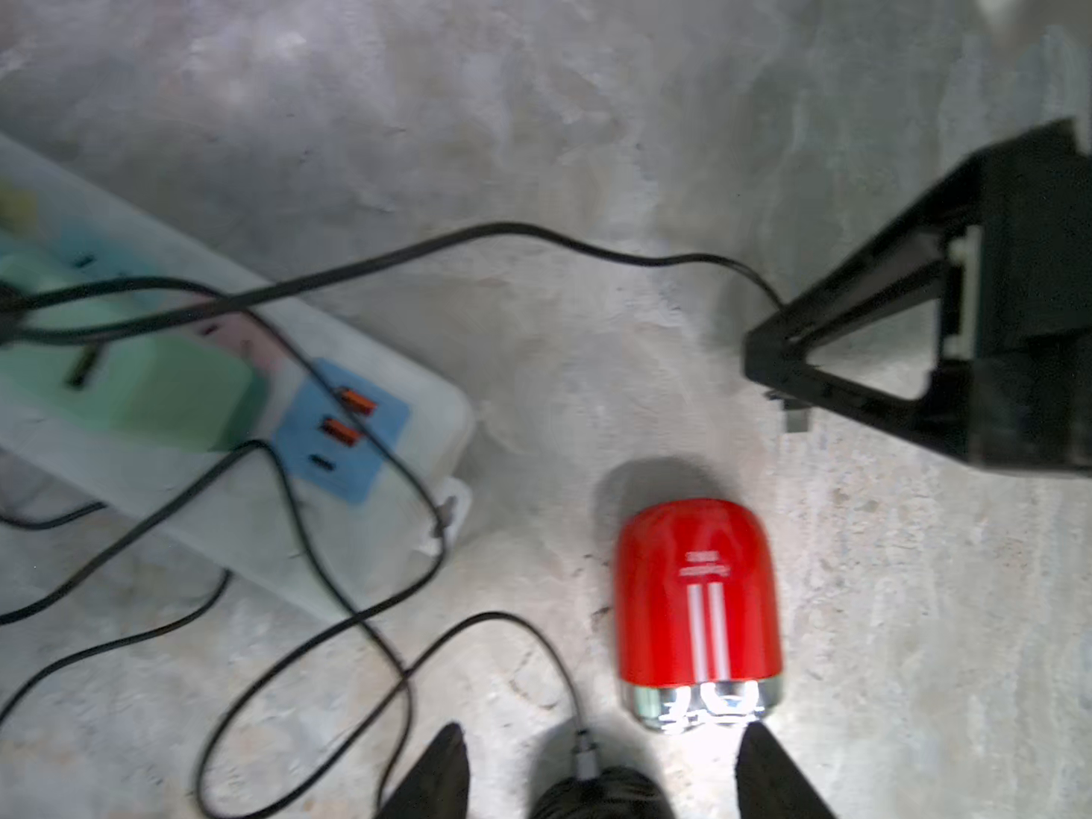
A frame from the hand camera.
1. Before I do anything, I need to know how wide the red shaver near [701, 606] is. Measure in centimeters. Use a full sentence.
The breadth of the red shaver near [701, 606] is about 5.5 cm.
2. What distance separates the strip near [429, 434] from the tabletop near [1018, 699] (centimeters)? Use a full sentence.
A straight line from the strip near [429, 434] to the tabletop near [1018, 699] would be 24.3 cm long.
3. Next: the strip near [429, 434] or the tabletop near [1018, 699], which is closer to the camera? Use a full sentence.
Between the tabletop near [1018, 699] and the strip near [429, 434], the nearer to the camera turns out to be the strip.
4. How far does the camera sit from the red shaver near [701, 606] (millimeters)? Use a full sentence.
The red shaver near [701, 606] is at a depth of 160 mm.
